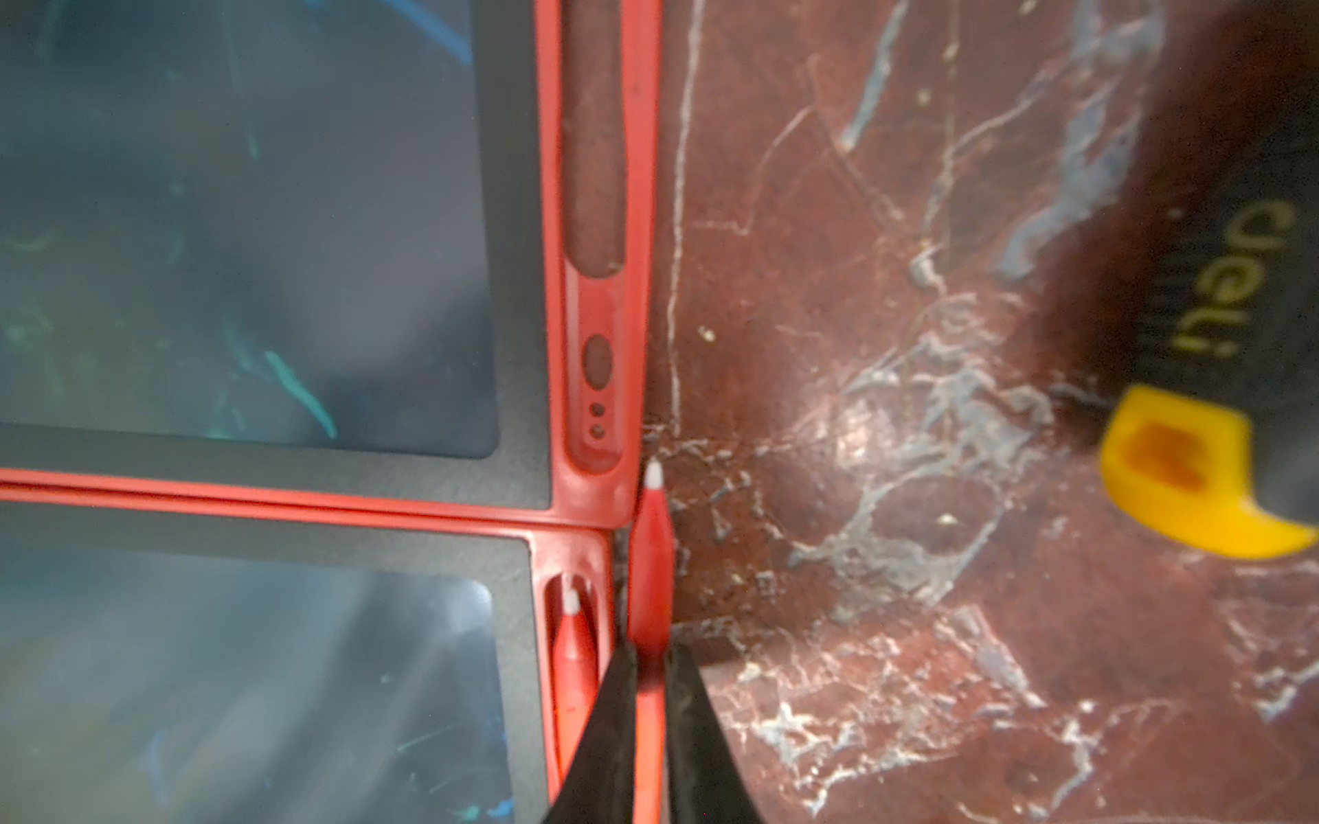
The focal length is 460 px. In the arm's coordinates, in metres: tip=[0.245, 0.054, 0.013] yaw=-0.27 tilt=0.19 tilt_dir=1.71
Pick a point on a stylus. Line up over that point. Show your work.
Stylus: pixel (574, 645)
Going straight down, the gripper lands at: (651, 669)
Error right in the image ≈ -0.016 m
Error up in the image ≈ 0.005 m
Image right, in the arm's axes = (cos(yaw), sin(yaw)) = (cos(-0.27), sin(-0.27)) = (0.964, -0.267)
Image up, in the arm's axes = (-sin(yaw), cos(yaw)) = (0.267, 0.964)
Move = error right * image right + error up * image up = -0.016 * (0.964, -0.267) + 0.005 * (0.267, 0.964) = (-0.014, 0.009) m
Goal = tip + move = (0.245, 0.054) + (-0.014, 0.009) = (0.231, 0.063) m
Distance to move = sqrt((-0.014)^2 + 0.009^2) = 0.017 m
Lined up already (within 0.02 m)? 0.017 < 0.02, so yes
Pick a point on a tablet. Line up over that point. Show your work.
Tablet: pixel (290, 287)
Going straight down, the gripper lands at: (651, 669)
Error right in the image ≈ -0.060 m
Error up in the image ≈ 0.071 m
Image right, in the arm's axes = (cos(yaw), sin(yaw)) = (cos(-0.27), sin(-0.27)) = (0.964, -0.267)
Image up, in the arm's axes = (-sin(yaw), cos(yaw)) = (0.267, 0.964)
Move = error right * image right + error up * image up = -0.060 * (0.964, -0.267) + 0.071 * (0.267, 0.964) = (-0.039, 0.084) m
Goal = tip + move = (0.245, 0.054) + (-0.039, 0.084) = (0.206, 0.138) m
Distance to move = sqrt((-0.039)^2 + 0.084^2) = 0.093 m
Lined up already (within 0.02 m)? 0.093 >= 0.02, so no
